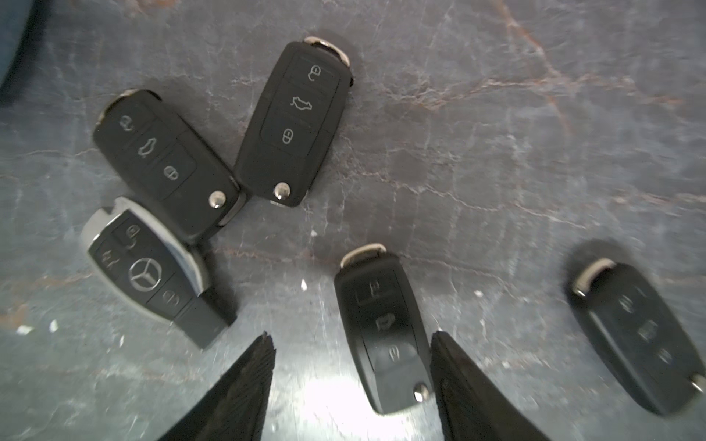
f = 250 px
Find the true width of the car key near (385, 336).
3.3 cm.
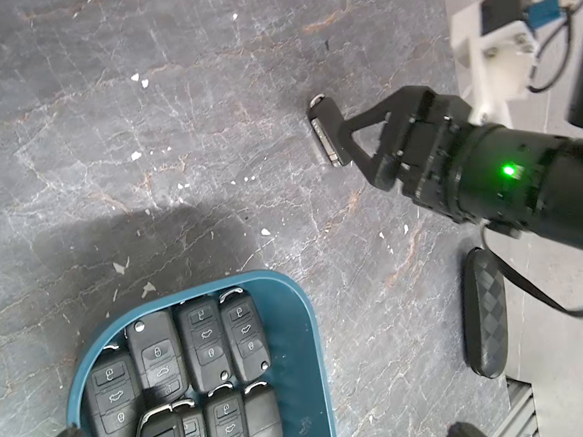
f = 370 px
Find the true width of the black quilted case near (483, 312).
5.8 cm.
